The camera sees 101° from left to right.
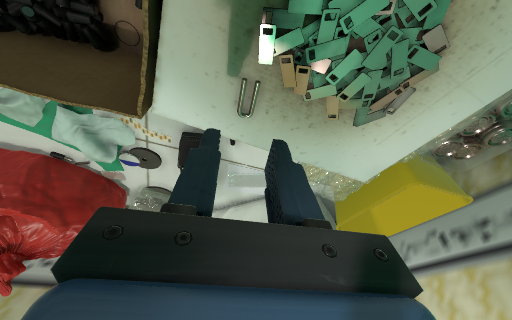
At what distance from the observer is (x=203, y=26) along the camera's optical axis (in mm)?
157

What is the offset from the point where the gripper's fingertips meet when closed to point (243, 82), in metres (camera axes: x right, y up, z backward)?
(-0.002, 0.062, -0.033)

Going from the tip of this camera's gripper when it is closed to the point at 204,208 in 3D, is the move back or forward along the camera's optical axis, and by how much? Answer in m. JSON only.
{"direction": "back", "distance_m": 0.071}

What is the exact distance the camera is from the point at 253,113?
0.218 meters

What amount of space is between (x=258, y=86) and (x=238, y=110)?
0.108ft

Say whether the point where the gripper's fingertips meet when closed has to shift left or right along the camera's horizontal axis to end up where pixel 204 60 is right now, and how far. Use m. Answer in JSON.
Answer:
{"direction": "left", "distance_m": 0.034}

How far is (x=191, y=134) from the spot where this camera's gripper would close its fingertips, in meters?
0.252

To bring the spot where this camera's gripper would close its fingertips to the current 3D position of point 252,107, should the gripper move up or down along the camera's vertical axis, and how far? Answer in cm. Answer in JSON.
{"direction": "up", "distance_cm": 4.5}

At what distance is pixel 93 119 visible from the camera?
358 mm

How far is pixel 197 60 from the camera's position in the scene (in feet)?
0.578

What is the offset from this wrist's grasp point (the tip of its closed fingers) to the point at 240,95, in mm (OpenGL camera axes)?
(-6, 54, -43)

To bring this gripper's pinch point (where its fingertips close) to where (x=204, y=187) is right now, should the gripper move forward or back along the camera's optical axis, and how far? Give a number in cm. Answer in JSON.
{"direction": "back", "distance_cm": 6.1}

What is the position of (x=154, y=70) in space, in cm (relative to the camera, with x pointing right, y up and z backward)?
(-9.7, 8.5, -20.2)

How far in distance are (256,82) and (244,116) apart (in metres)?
0.039

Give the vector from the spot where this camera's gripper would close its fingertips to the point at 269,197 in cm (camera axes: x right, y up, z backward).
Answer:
(1.7, -2.9, 2.4)

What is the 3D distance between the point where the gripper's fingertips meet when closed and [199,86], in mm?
86

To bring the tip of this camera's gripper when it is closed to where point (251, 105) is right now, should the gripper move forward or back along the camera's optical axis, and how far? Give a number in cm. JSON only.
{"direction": "forward", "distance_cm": 5.2}

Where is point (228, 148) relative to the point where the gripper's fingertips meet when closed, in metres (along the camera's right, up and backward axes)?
(-0.045, 0.016, -0.262)

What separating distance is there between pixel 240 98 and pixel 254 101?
0.013m

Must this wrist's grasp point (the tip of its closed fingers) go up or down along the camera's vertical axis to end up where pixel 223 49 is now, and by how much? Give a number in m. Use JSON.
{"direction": "up", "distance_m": 0.082}
